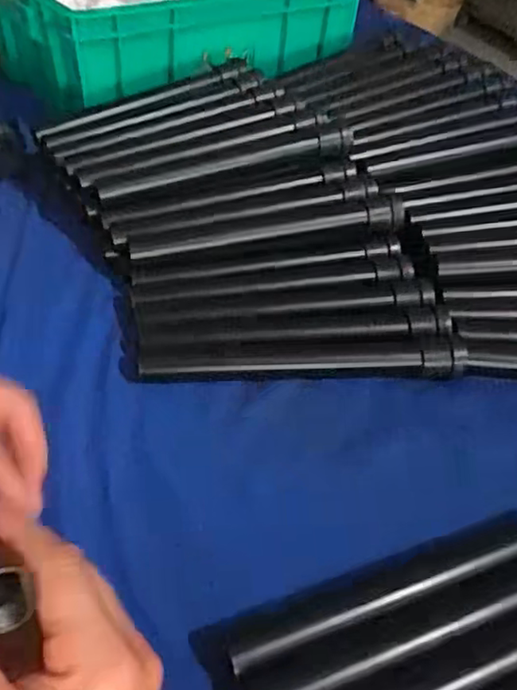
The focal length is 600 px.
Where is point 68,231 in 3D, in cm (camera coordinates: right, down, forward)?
(-18.4, -11.0, 59.1)

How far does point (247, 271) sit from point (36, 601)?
13.66 inches

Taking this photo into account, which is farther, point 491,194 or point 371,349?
point 491,194

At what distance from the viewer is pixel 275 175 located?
0.57 meters

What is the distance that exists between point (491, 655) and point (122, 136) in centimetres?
52.0

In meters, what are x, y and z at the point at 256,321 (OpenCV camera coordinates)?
(-0.002, -0.018, 0.482)

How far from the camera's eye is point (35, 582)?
22.4 cm

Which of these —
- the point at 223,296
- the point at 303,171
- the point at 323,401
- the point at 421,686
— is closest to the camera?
the point at 421,686

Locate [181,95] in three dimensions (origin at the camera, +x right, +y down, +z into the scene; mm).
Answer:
(-79, -257, 634)

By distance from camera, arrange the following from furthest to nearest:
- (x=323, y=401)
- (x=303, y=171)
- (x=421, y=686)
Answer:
(x=303, y=171) > (x=323, y=401) > (x=421, y=686)

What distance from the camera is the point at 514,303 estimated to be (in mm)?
518

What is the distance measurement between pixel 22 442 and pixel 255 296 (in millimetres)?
249

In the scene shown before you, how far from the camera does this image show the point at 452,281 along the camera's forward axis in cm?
51.8

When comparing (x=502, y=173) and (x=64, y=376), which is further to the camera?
(x=502, y=173)

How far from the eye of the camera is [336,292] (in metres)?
0.51

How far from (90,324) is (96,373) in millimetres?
59

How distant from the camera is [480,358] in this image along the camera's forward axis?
1.546 ft

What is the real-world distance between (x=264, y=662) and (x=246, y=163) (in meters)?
0.42

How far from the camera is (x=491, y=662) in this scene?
30.0cm

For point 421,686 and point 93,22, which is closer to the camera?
point 421,686

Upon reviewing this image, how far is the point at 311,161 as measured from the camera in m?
0.58

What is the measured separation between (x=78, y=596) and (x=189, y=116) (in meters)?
0.50

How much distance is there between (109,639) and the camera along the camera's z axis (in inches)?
8.49
